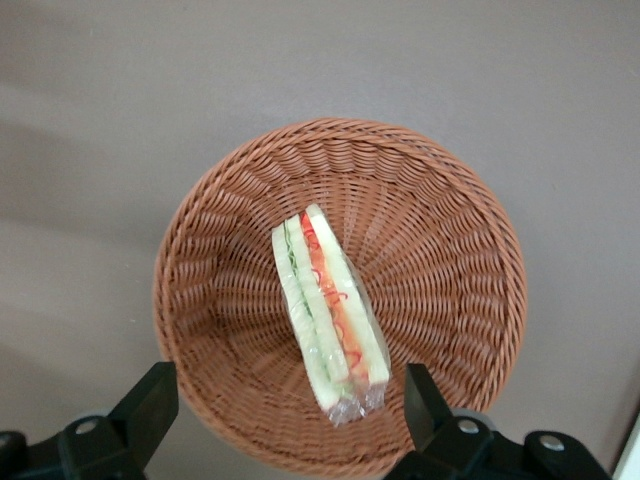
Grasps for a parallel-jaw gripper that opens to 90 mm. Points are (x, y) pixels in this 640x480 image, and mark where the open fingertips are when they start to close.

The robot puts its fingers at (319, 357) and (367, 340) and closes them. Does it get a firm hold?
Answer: No

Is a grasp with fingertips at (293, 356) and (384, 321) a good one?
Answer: Yes

